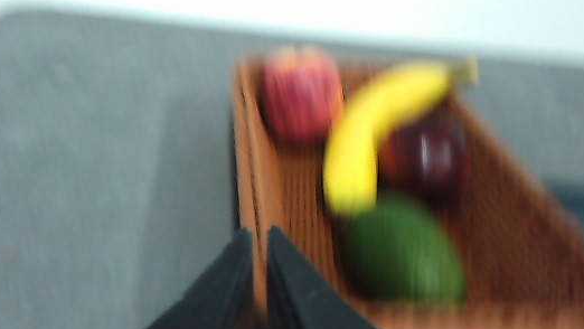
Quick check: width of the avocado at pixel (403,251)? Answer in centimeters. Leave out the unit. 6.2
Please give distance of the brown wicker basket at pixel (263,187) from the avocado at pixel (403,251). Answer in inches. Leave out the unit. 3.5
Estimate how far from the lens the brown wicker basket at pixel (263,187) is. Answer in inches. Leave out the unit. 12.3
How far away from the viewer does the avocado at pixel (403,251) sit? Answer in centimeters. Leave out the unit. 29.1
